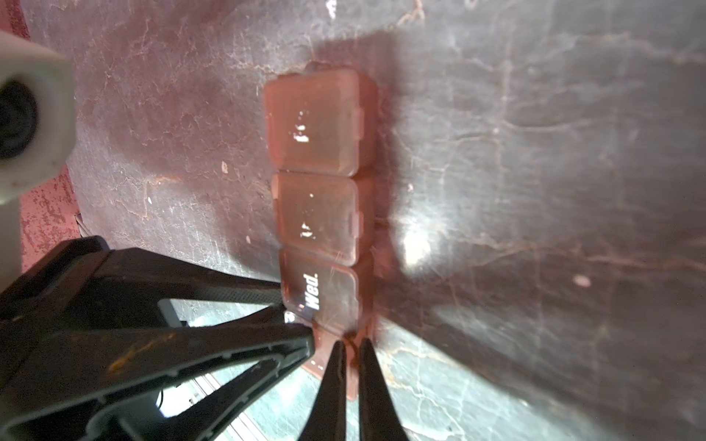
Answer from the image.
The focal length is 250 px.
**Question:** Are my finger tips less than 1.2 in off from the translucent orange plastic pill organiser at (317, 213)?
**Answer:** No

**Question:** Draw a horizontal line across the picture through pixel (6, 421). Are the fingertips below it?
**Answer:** No

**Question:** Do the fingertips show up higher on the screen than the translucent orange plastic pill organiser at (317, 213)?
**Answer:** No

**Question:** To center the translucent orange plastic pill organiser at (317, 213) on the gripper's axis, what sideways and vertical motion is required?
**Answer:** 0.4 in to the left, 1.9 in up

